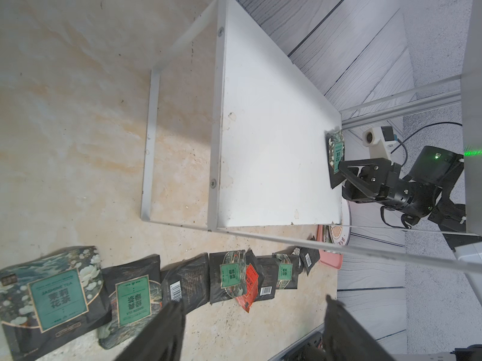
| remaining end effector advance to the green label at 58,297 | 7.8 centimeters |
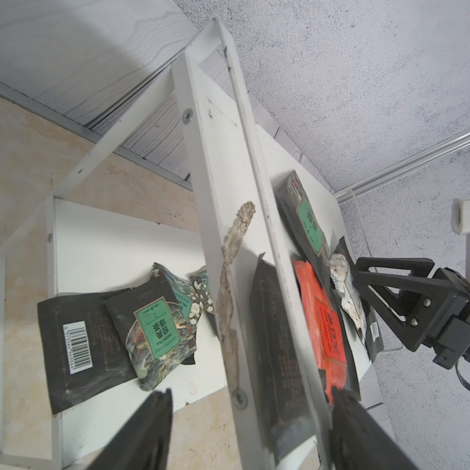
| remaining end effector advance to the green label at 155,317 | 14.1 centimeters |
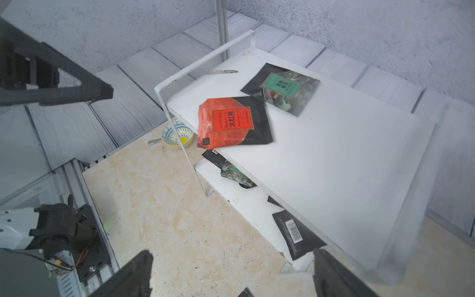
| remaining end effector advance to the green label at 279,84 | 19.7 centimeters |
